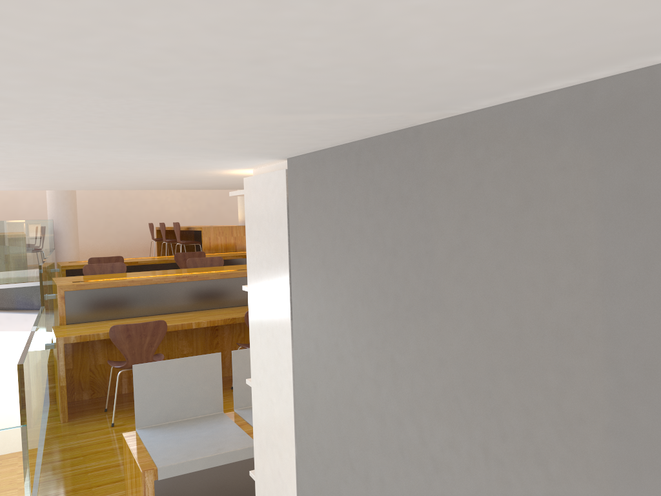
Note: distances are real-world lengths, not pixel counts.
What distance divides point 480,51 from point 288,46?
20 centimetres

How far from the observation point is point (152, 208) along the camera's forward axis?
1139 centimetres

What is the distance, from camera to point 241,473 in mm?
3142

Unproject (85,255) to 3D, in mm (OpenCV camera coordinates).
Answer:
(-4635, 140, 10830)

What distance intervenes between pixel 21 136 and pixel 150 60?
0.62 metres

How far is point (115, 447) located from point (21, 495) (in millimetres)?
983

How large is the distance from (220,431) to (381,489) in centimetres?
174

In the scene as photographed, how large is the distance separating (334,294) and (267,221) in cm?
46

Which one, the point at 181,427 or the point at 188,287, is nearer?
the point at 181,427

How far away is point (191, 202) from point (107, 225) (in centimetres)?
169

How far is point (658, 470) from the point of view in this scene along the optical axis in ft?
2.29

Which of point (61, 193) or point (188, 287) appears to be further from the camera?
point (61, 193)

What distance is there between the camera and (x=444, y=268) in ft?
3.38

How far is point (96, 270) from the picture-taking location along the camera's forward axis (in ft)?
17.7

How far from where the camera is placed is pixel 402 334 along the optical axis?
1.15 m

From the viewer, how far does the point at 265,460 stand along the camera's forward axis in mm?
1876

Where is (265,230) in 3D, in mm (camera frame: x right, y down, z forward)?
(-201, -55, 1772)

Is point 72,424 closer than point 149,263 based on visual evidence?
Yes

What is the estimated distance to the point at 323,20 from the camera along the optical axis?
490 millimetres

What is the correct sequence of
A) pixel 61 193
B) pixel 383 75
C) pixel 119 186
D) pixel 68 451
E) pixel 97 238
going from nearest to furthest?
1. pixel 383 75
2. pixel 119 186
3. pixel 68 451
4. pixel 61 193
5. pixel 97 238

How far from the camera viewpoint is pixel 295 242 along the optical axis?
1.58m

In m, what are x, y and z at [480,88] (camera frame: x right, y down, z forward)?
(0.20, -0.22, 0.77)

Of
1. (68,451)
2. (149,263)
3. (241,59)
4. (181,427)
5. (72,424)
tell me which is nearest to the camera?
(241,59)
